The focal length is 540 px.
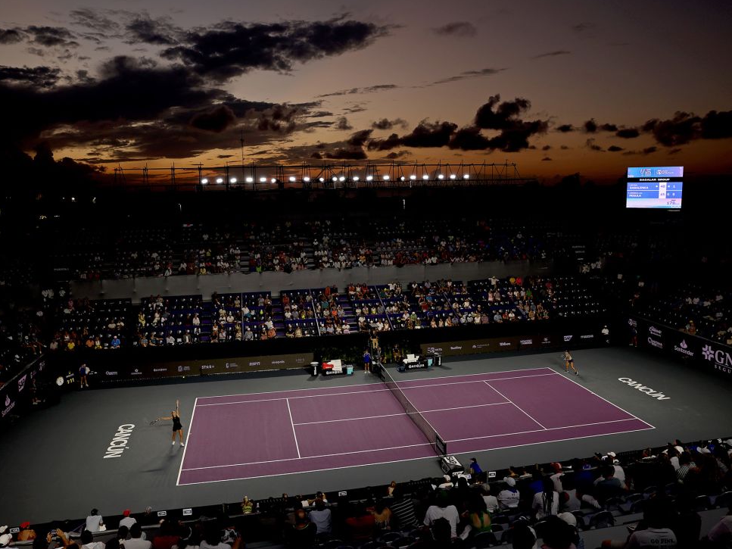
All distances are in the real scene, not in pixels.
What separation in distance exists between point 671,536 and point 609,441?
48.9 ft

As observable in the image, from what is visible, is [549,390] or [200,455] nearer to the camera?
[200,455]

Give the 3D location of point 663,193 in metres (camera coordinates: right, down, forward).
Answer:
(19.13, -5.21, 34.50)

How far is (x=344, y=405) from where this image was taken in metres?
24.3

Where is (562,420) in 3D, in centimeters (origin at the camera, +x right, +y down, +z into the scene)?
(807, 601, 2203)

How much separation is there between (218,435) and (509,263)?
83.3ft

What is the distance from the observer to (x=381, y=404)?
24293 mm

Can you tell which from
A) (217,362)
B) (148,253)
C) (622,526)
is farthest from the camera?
(148,253)

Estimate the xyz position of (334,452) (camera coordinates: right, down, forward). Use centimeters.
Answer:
(-113, 650, 1955)

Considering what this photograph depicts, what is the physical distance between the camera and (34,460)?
1897cm

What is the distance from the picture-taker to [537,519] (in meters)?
10.8

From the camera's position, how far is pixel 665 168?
1349 inches

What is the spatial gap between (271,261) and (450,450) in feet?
69.5

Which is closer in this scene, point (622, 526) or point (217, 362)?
point (622, 526)

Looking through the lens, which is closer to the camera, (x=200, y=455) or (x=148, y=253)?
(x=200, y=455)

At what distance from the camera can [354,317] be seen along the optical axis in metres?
33.6

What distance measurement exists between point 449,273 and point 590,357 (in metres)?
11.4

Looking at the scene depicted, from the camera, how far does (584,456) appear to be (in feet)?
61.6

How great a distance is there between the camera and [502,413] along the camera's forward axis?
23023 millimetres

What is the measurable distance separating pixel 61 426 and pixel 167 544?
50.3 feet

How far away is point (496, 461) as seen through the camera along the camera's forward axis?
730 inches

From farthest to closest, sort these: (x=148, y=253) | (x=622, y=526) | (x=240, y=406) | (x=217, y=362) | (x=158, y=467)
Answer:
(x=148, y=253)
(x=217, y=362)
(x=240, y=406)
(x=158, y=467)
(x=622, y=526)

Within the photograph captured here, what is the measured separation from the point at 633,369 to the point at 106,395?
2678cm
